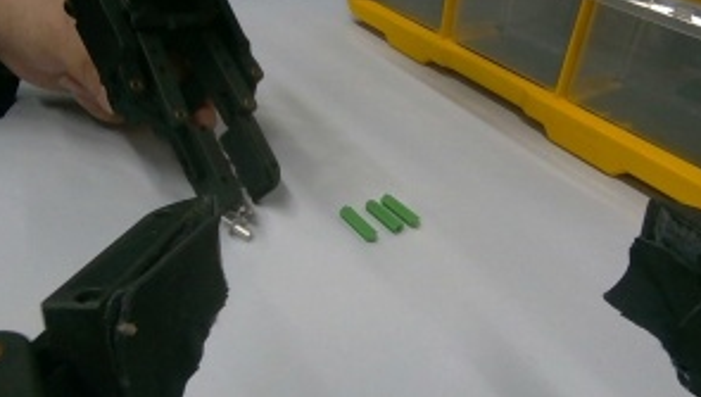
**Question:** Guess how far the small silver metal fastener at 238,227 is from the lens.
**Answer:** The small silver metal fastener at 238,227 sits about 9.9 in away.

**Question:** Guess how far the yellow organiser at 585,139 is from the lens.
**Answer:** The yellow organiser at 585,139 sits about 12.3 in away.

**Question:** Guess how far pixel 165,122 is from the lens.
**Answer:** Pixel 165,122 sits about 9.6 in away.

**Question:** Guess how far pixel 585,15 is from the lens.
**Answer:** Pixel 585,15 sits about 11.8 in away.

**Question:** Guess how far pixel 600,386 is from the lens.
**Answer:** Pixel 600,386 sits about 7.5 in away.

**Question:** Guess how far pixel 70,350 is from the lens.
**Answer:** Pixel 70,350 sits about 2.5 in away.

